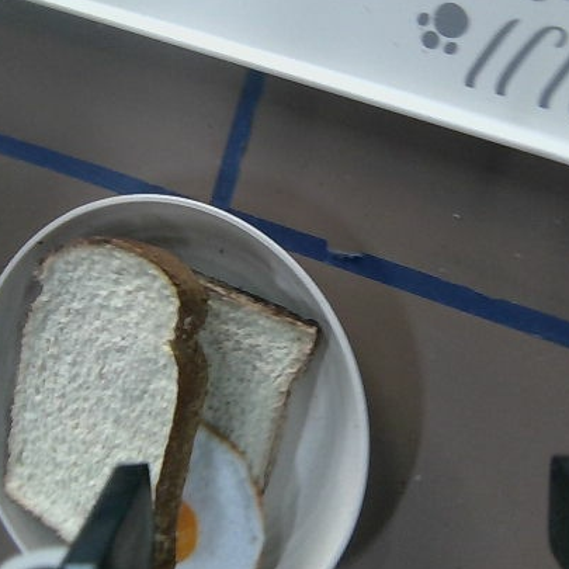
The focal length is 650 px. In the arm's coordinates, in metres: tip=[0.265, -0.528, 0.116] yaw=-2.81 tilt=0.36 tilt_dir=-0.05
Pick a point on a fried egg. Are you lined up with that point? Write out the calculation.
Fried egg: at (221, 519)
Where the gripper would land: (422, 380)
Offset right in the picture ≈ -0.084 m
Offset up in the picture ≈ -0.058 m
Picture right, in the arm's axes = (cos(yaw), sin(yaw)) = (cos(-2.81), sin(-2.81)) = (-0.946, -0.326)
Picture up, in the arm's axes = (-sin(yaw), cos(yaw)) = (0.326, -0.946)
Move = offset right × picture right + offset up × picture up = -0.084 × (-0.946, -0.326) + (-0.058) × (0.326, -0.946) = (0.061, 0.082) m
Goal = tip + move = (0.265, -0.528) + (0.061, 0.082) = (0.326, -0.446) m
Length of the move = √(0.061² + 0.082²) = 0.102 m
Lined up (within 0.02 m)? 0.102 ≥ 0.02, so no
